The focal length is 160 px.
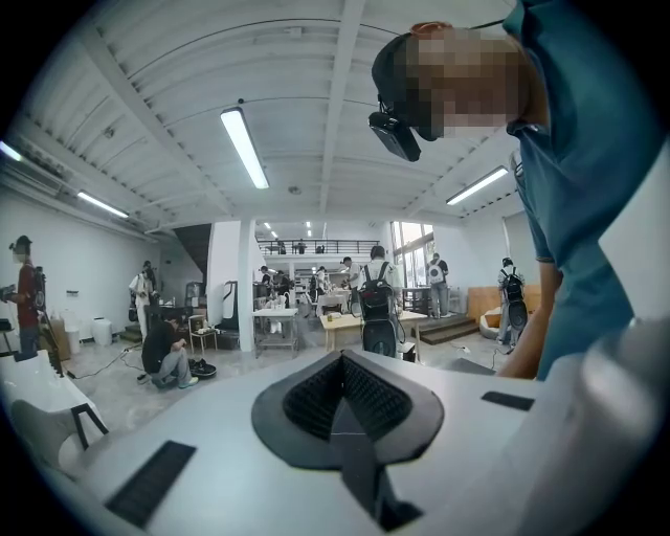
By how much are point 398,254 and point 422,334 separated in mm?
2987

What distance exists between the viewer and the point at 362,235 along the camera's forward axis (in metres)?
4.974

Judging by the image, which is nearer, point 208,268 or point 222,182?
point 222,182

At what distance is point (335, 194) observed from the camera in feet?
8.828

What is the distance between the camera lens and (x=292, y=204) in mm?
2885

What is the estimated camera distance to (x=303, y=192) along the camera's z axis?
8.431ft

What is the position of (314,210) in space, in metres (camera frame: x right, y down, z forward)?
(-0.427, -1.127, 2.960)

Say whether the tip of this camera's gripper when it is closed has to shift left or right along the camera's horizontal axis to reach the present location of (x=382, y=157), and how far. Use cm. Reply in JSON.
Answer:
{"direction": "right", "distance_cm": 59.8}

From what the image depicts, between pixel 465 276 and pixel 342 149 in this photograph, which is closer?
pixel 342 149

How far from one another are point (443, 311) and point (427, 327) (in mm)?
821

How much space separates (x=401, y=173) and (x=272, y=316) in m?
3.012

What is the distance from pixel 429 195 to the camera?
97.18 inches

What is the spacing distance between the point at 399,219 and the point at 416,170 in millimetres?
1328

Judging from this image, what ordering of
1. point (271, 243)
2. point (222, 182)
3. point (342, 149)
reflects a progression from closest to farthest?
1. point (342, 149)
2. point (222, 182)
3. point (271, 243)

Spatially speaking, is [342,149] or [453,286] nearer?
[342,149]

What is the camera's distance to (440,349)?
2.292m

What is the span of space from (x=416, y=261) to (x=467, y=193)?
3441 mm

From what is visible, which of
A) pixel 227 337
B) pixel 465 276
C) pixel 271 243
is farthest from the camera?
pixel 271 243

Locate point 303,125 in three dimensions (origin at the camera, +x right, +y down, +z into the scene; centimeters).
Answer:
(-34.6, -148.8, 128.4)

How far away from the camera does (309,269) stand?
4.835 m

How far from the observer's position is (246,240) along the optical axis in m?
2.748

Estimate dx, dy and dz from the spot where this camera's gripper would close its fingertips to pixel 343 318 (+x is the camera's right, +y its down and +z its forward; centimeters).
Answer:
(9.5, 64.8, 203.4)

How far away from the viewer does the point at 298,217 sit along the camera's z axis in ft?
9.604

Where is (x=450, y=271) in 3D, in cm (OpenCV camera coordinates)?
(330.1, 8.9, 399.9)

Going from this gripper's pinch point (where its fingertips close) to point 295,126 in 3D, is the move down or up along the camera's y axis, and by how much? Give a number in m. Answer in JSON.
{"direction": "up", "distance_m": 1.538}

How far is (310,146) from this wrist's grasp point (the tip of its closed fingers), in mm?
2138

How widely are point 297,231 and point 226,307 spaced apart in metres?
2.899
